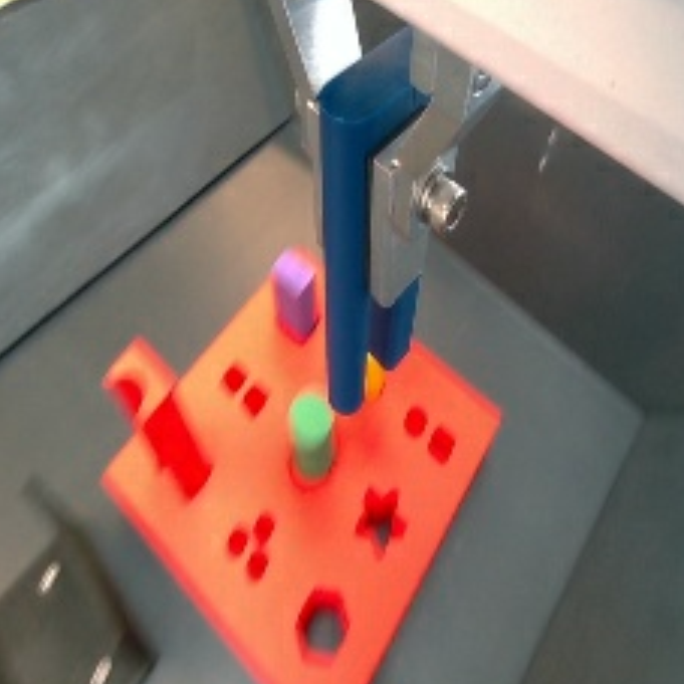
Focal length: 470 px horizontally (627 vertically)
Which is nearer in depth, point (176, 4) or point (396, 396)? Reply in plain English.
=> Point (396, 396), it seems.
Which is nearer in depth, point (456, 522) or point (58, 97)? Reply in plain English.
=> Point (456, 522), it seems.
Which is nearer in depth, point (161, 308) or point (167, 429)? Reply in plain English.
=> Point (167, 429), it seems.
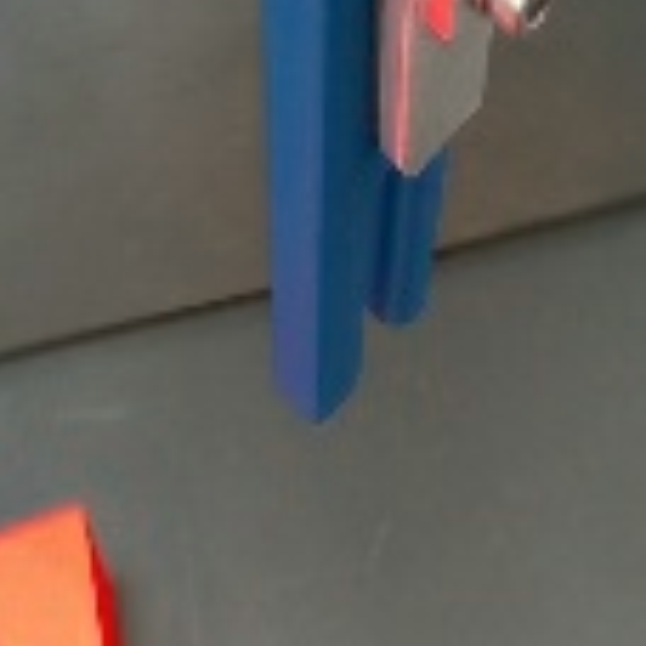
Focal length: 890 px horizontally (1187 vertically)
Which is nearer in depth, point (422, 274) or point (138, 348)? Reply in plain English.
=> Point (422, 274), it seems.
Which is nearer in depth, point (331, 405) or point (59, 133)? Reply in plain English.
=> Point (331, 405), it seems.
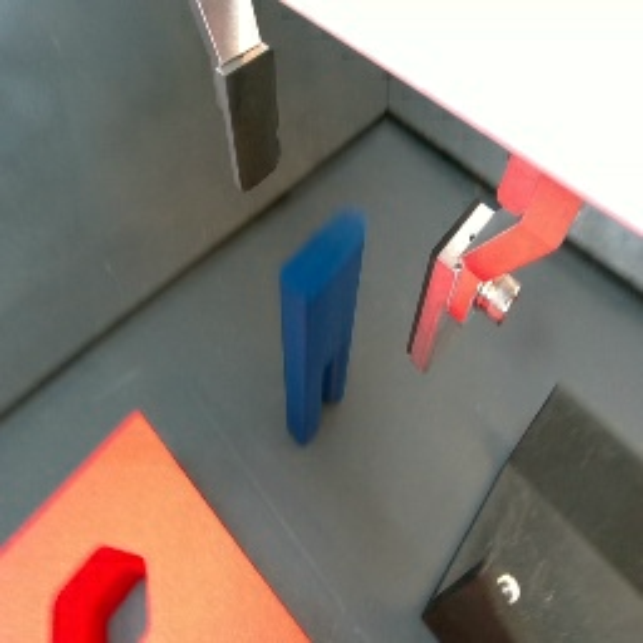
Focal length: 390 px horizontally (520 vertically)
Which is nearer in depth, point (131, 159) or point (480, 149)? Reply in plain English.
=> Point (131, 159), it seems.
